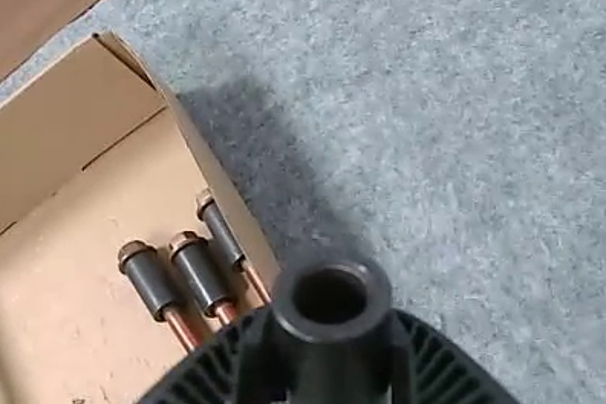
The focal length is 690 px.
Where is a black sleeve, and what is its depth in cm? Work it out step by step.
Pixel: (335, 392)
Opposite edges: (279, 355), (394, 355)
Apparent span = 394 − 279 = 115 px
Physical span ≈ 2.0 cm
Distance = focal length × physical span / apparent span = 690 × 2.0 / 115 = 12.0 cm
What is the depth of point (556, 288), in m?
0.285
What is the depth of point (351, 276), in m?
0.120
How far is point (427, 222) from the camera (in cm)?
31.3
